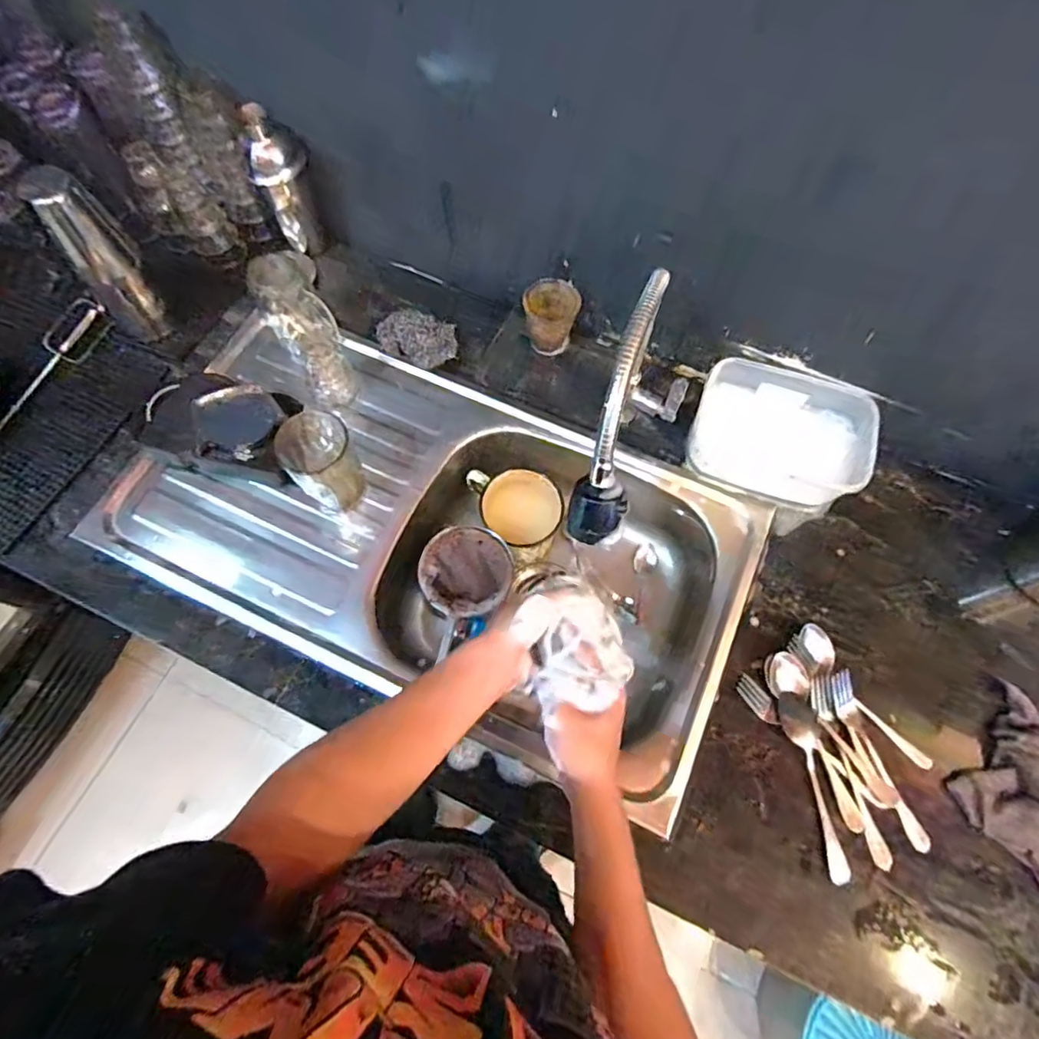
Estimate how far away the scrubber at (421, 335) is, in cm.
77.1
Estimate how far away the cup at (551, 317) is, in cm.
76.9
